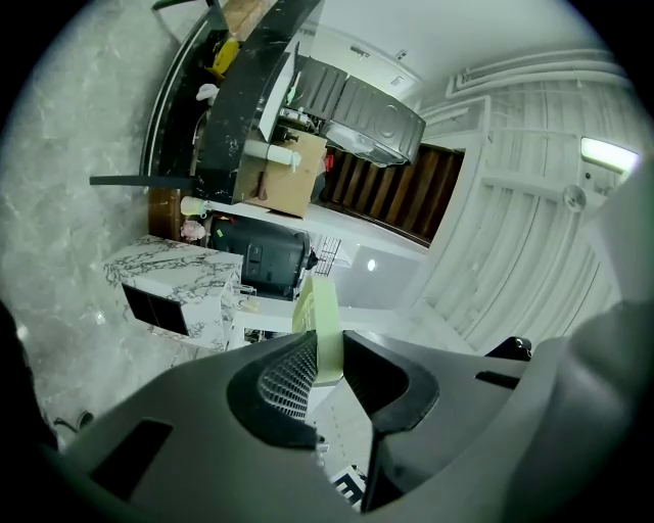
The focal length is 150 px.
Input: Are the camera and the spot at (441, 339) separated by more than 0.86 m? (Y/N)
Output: Y
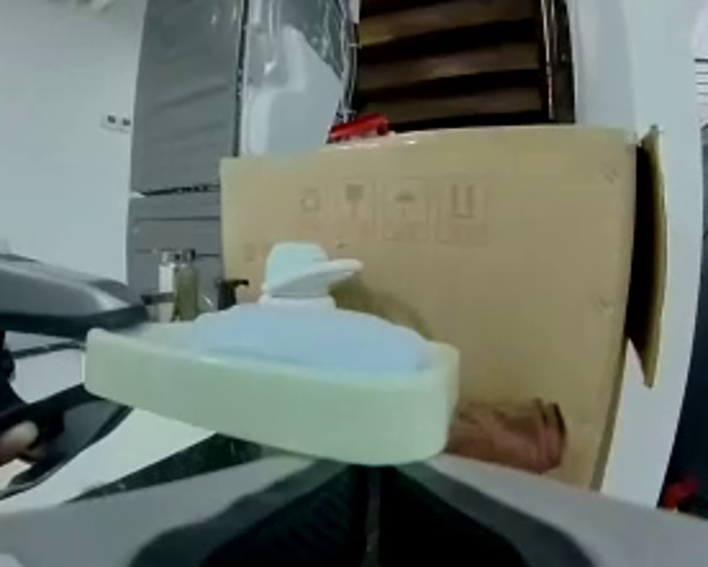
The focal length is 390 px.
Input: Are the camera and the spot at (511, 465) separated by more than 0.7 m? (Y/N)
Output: N
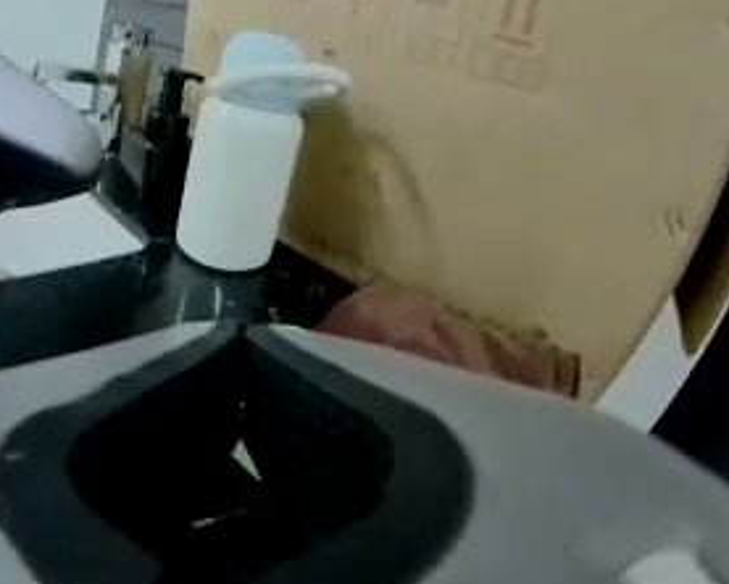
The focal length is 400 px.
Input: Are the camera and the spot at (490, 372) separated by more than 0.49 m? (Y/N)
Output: N
